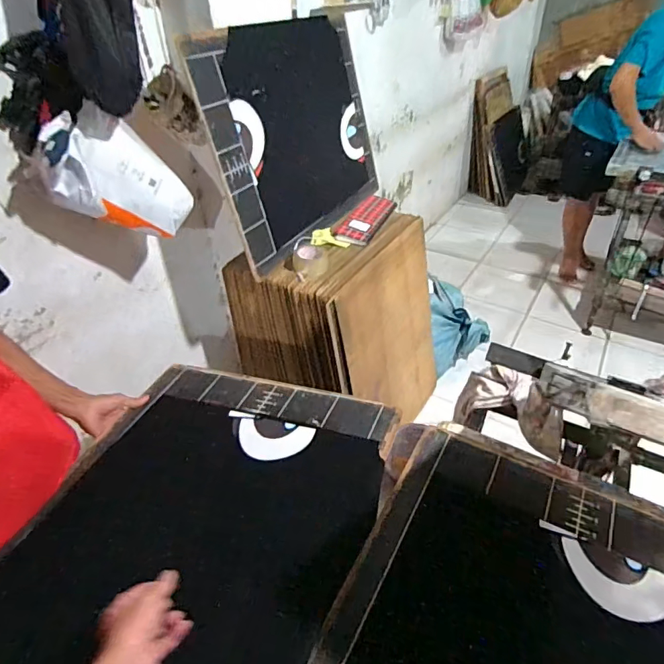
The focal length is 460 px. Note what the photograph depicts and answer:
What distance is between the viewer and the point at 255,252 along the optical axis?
4.201ft

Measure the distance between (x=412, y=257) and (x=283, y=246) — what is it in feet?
1.640

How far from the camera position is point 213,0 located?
3.549 ft

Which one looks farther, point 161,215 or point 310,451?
point 161,215

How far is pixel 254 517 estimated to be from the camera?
825mm

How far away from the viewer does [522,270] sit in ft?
8.838

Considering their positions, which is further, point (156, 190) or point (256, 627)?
point (156, 190)

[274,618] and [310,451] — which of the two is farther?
[310,451]

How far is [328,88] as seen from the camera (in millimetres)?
1509

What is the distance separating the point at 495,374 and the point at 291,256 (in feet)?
2.254

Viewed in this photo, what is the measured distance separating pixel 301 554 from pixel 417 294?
3.779 ft

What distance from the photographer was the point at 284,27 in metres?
1.306

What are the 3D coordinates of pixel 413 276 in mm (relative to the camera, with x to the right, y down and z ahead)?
(297, -203, 1664)

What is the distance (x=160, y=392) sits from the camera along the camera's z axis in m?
1.086

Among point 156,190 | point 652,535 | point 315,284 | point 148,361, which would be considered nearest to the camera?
point 652,535

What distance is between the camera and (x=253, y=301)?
1441mm

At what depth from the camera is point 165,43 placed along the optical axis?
1.169 metres

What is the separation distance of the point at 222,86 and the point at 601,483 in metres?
1.185

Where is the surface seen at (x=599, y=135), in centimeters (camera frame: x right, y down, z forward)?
(136.6, -100.3, 228.0)

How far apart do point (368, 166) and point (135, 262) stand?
903 millimetres

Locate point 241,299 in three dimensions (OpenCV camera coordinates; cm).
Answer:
(-28.1, -10.4, 146.0)

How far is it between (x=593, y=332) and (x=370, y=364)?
1.457 m

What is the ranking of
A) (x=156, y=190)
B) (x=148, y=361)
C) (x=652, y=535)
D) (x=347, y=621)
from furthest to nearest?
(x=148, y=361)
(x=156, y=190)
(x=652, y=535)
(x=347, y=621)
